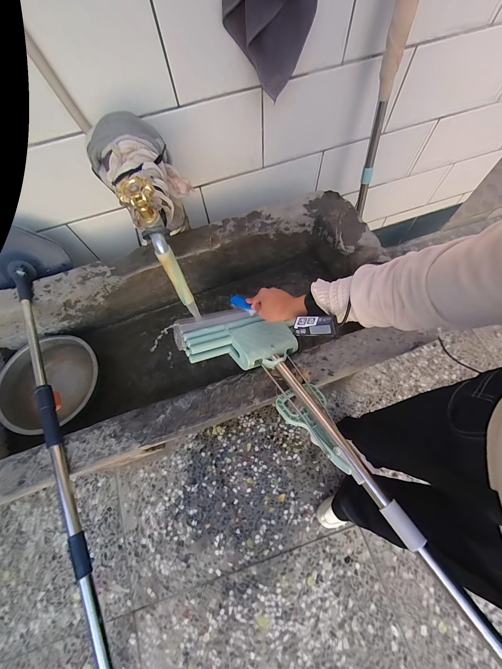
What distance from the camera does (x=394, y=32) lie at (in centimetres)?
53.6

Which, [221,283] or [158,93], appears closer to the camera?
[158,93]

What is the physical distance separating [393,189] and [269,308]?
91.9cm

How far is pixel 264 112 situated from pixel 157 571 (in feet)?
5.015

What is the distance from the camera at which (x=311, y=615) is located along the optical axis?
0.942 metres

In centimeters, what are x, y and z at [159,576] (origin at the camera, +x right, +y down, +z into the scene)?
(-34.3, 91.1, 100.2)

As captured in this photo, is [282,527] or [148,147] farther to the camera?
[282,527]

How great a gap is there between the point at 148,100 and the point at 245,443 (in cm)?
115.6

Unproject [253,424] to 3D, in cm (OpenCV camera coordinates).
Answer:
(1.3, 39.9, 118.4)

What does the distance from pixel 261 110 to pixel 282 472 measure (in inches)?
47.83

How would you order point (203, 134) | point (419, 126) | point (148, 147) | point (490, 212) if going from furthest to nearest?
point (490, 212) > point (419, 126) > point (203, 134) > point (148, 147)

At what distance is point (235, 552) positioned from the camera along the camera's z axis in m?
1.014

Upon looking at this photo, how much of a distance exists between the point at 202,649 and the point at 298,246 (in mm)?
1392

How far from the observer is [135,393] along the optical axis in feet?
2.385

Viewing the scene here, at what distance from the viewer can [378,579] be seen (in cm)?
97.0

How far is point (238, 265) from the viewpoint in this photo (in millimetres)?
771

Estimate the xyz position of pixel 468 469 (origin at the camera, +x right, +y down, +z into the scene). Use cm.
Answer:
(27.1, 16.8, 33.2)

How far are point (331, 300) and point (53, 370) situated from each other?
752mm

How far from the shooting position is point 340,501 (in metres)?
1.000

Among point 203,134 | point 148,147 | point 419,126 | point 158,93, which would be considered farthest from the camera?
point 419,126

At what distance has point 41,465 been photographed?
51.9 centimetres

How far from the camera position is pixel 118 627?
94.7cm

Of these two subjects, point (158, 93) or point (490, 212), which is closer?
point (158, 93)
